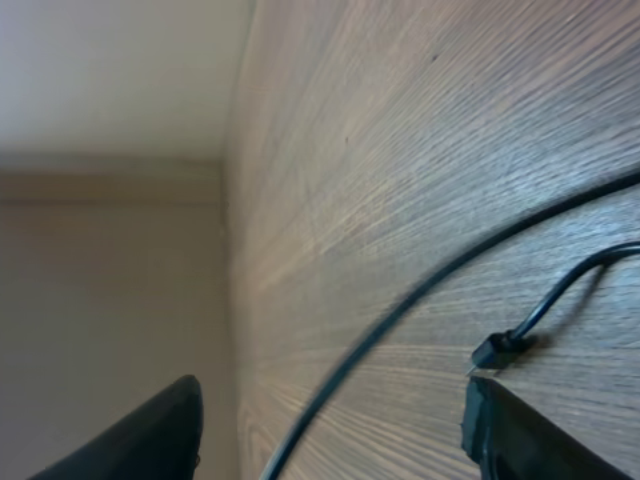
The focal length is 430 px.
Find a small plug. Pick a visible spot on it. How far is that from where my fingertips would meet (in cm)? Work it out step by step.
Where the fingertips would meet: at (338, 397), depth ≈ 9.5 cm
Small plug: at (499, 351), depth ≈ 16.1 cm
Forward = object depth - fingertip depth = 16.1 - 9.5 = 6.6 cm
Right of the fingertips ≈ 6.0 cm
Down from the fingertips ≈ 0.7 cm
Distance = √(forward² + right² + down²) = √(6.6² + 6.0² + 0.7²) = 8.9 cm
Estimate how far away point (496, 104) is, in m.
0.168
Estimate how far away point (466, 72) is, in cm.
18.4
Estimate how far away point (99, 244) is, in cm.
91.7
